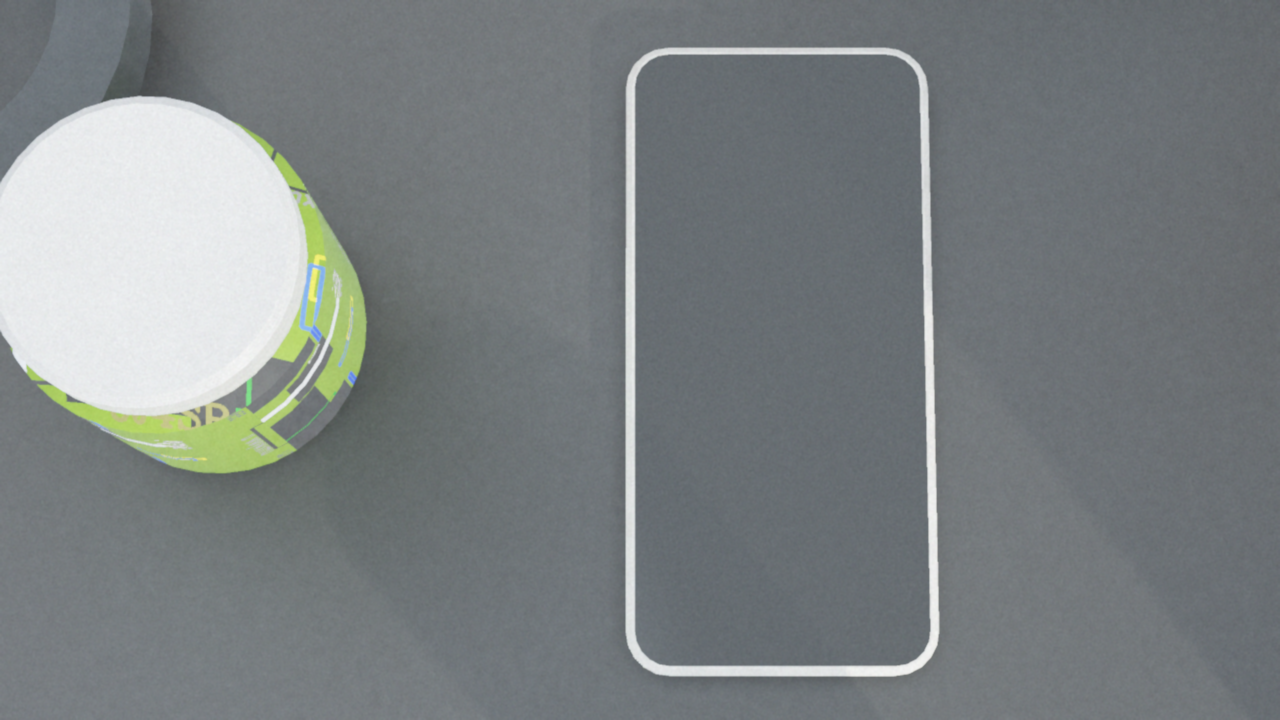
depth reading for the spot at (100, 135):
47 cm
the phone @ (779, 364) depth (from camera):
56 cm
direct distance the jar @ (177, 285)–the spot at (695, 581):
15 cm
depth diff the spot at (695, 581) - the jar @ (177, 285):
8 cm
the spot at (277, 138) z distance from camera:
58 cm
lens-to-spot at (546, 518) distance:
56 cm
depth of the spot at (125, 553):
56 cm
distance between the phone @ (779, 364) and the spot at (277, 138):
13 cm
